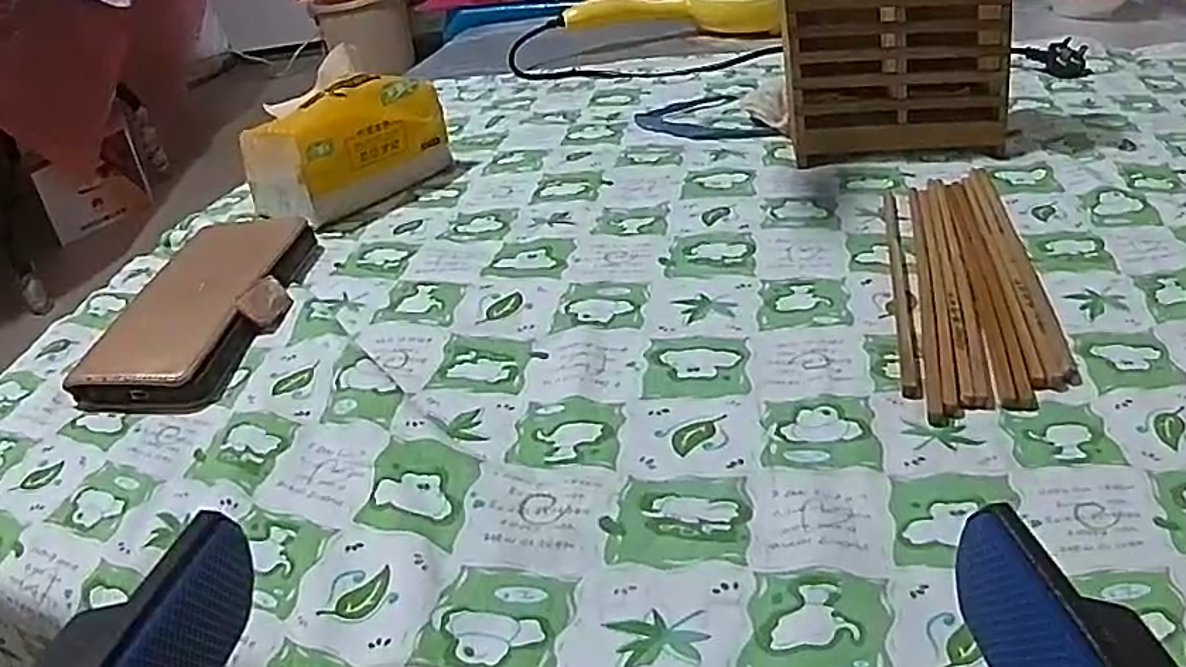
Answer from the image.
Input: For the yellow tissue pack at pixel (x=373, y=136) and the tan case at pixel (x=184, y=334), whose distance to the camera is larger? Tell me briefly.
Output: I think the yellow tissue pack.
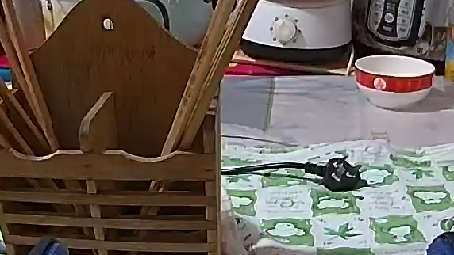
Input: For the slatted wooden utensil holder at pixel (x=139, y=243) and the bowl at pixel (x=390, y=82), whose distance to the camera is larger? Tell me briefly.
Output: I think the bowl.
